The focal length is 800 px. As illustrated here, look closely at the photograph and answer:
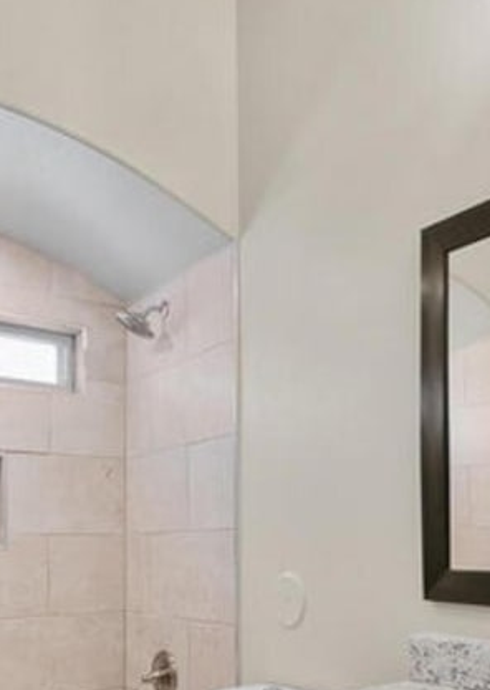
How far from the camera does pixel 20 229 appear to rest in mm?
2996

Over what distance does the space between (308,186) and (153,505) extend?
1328 mm

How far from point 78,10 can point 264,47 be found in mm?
555

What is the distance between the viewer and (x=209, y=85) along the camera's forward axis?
268 centimetres

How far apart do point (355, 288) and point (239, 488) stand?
0.77m

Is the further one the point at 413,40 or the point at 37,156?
the point at 37,156

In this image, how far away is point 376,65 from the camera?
2117 millimetres

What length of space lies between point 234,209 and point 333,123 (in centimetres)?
51

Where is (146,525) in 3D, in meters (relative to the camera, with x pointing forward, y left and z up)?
(2.98, 0.36, -0.68)

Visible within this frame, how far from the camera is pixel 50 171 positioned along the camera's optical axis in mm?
2566

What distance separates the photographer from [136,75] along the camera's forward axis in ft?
8.24

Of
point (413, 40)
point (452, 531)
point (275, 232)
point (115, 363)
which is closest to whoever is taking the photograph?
point (452, 531)

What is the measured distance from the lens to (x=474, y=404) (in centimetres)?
167

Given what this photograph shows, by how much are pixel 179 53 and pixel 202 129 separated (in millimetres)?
234

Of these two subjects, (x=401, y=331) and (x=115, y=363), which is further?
(x=115, y=363)

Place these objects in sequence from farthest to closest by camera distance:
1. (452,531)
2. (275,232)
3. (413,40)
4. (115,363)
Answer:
(115,363) → (275,232) → (413,40) → (452,531)

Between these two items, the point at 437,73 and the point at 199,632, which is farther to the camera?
the point at 199,632

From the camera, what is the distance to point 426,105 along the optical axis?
1938 mm

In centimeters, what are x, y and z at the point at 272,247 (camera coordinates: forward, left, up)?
(244, -9, 29)

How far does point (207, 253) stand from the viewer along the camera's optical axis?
109 inches

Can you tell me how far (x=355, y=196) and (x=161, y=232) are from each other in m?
0.84

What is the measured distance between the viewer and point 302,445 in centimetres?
221

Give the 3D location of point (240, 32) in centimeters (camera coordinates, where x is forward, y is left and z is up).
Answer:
(275, 0, 101)
